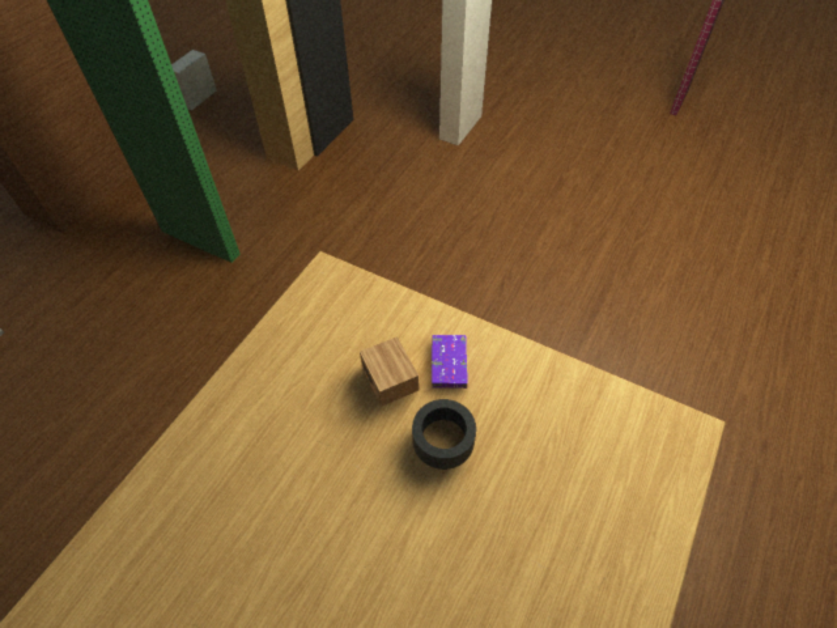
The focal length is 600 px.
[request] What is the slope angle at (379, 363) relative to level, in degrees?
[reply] 0
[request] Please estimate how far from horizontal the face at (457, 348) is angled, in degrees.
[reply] 0
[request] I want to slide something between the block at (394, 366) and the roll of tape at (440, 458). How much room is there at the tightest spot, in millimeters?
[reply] 52
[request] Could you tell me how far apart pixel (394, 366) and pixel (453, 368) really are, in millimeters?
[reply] 115
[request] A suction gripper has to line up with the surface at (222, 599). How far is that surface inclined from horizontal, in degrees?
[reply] 0
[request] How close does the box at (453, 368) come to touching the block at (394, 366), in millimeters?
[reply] 25
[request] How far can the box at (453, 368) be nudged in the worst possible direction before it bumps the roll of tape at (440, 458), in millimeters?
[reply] 48
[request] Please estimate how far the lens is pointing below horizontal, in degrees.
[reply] 54
